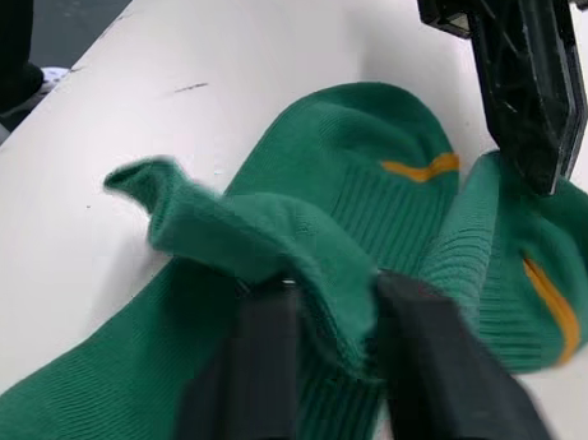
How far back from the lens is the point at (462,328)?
Roughly 2.9 inches.
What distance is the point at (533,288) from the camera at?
Roughly 6.8 inches.
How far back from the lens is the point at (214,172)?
Roughly 7.3 inches.
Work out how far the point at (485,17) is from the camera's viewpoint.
Roughly 7.1 inches.
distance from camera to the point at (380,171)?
Roughly 7.9 inches.
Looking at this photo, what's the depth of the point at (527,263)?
Roughly 7.0 inches.
